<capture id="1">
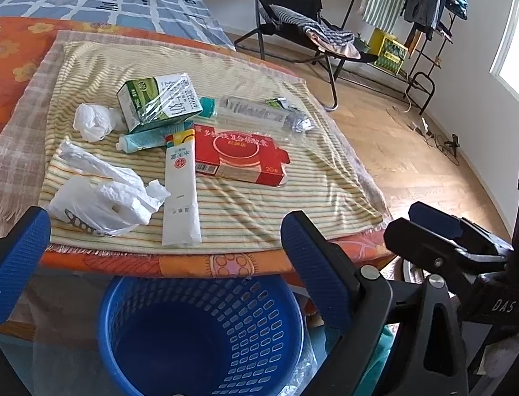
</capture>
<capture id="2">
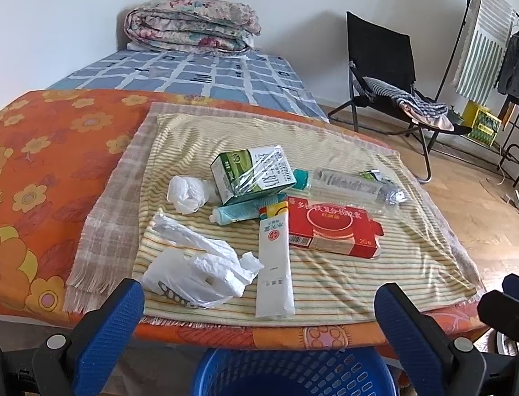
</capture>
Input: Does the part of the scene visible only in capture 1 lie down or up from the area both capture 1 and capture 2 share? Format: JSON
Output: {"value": "down"}
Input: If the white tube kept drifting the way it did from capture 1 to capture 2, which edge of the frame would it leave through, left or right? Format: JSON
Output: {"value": "right"}
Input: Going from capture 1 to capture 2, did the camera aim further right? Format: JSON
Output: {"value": "no"}
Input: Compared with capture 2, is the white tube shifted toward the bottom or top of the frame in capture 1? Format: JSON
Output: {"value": "top"}
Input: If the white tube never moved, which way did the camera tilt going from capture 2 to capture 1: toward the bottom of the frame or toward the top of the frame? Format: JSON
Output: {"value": "toward the bottom of the frame"}
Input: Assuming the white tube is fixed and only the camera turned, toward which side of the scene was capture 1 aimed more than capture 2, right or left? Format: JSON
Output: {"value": "right"}
